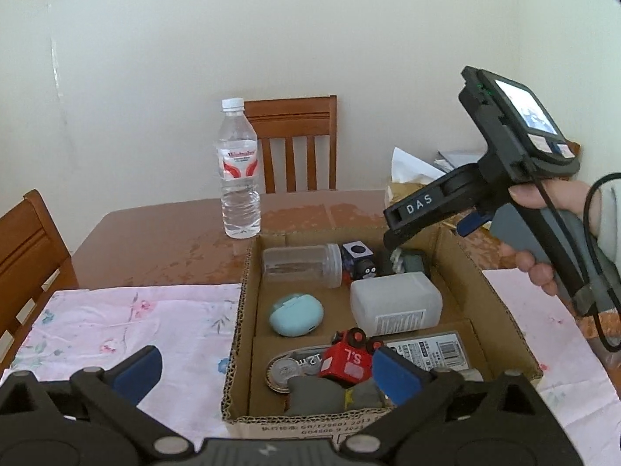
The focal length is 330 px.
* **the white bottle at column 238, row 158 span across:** 6 cm
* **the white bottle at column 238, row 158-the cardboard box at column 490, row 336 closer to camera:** the cardboard box
